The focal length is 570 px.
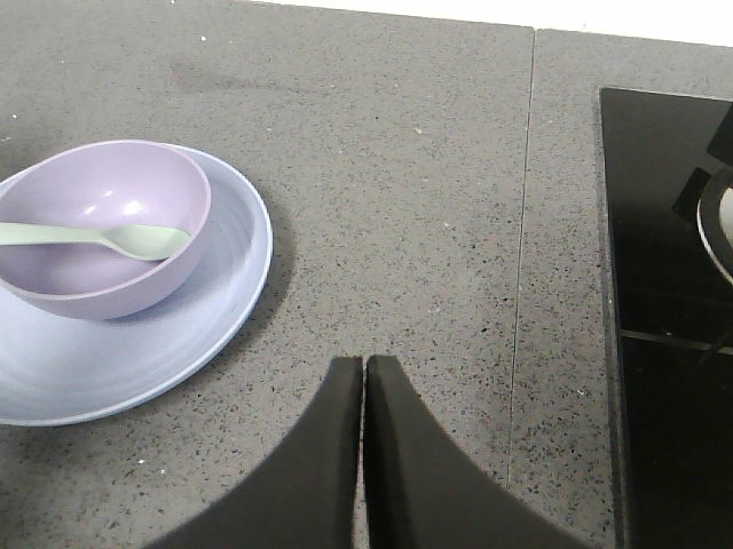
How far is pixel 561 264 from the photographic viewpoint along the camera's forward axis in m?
0.393

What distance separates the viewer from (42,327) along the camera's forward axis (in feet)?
1.178

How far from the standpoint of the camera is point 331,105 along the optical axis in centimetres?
52.2

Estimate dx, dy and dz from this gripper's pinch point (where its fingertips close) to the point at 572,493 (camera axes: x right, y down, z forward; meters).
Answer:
(0.105, 0.092, 0.175)

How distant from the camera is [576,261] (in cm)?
39.6

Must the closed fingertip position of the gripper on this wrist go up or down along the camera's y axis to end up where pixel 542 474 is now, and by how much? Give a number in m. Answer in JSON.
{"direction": "down", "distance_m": 0.085}

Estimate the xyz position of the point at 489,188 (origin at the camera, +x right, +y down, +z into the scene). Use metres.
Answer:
(0.096, -0.054, 0.445)

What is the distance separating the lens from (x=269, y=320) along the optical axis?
14.47 inches

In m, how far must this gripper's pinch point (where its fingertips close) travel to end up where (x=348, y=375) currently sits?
0.017

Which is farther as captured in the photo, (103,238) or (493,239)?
(493,239)

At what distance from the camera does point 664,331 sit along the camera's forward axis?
13.98 inches

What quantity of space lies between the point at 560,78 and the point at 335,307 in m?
0.337

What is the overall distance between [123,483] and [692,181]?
444 millimetres

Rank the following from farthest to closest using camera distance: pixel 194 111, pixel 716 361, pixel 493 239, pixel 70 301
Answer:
1. pixel 194 111
2. pixel 493 239
3. pixel 716 361
4. pixel 70 301

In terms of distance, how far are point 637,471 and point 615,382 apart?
0.054 m

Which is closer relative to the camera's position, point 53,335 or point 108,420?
point 108,420

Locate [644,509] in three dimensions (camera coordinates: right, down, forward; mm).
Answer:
(138, 127, 286)

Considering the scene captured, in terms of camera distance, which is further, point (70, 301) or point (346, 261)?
point (346, 261)

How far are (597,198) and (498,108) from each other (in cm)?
13.2

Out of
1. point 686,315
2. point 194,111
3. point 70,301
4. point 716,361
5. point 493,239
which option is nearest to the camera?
point 70,301

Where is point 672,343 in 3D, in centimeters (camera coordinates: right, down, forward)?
(18.6, 5.3, 34.9)

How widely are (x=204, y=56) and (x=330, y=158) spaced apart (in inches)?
8.36

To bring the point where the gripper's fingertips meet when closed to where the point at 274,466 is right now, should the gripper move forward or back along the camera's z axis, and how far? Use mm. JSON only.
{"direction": "back", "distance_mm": 44}

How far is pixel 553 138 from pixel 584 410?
249 mm

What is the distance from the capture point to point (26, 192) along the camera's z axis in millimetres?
374

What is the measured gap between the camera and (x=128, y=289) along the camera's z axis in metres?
0.314

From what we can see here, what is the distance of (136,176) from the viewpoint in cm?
40.7
